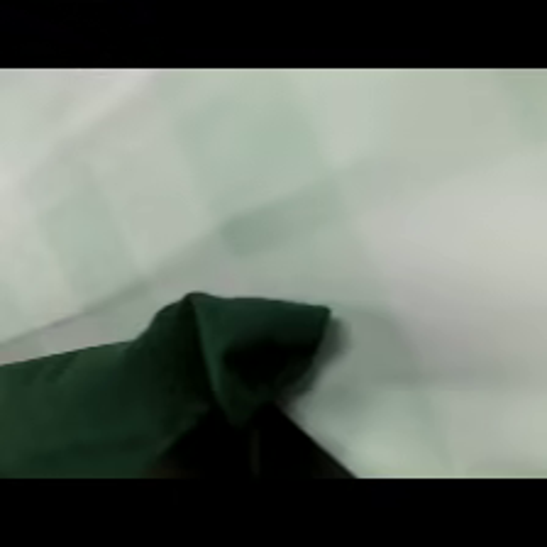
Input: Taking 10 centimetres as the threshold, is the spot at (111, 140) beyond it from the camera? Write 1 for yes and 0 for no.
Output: 1
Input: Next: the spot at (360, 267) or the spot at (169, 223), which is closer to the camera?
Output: The spot at (360, 267)
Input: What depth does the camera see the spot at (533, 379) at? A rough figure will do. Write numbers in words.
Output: Thirteen centimetres
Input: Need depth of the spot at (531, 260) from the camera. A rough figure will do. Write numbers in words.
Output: Twelve centimetres
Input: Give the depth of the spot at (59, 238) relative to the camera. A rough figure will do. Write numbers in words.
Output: Twenty centimetres
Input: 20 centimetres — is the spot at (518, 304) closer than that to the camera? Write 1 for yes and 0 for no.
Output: 1
